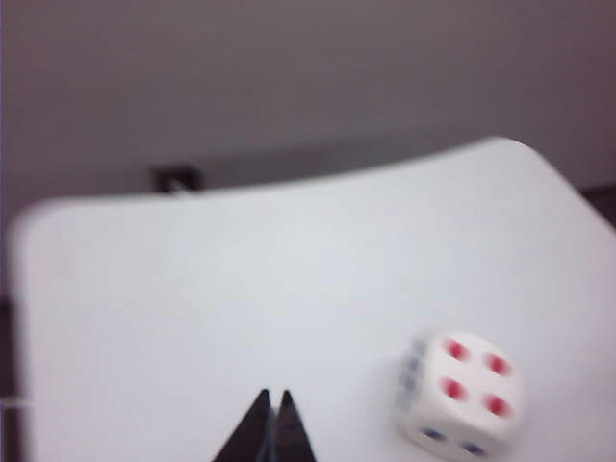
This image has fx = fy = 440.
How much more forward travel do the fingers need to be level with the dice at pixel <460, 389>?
About 0.168m, forward only.
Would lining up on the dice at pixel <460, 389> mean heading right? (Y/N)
Y
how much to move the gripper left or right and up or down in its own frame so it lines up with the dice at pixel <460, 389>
It's 0.116m to the right and 0.185m down.
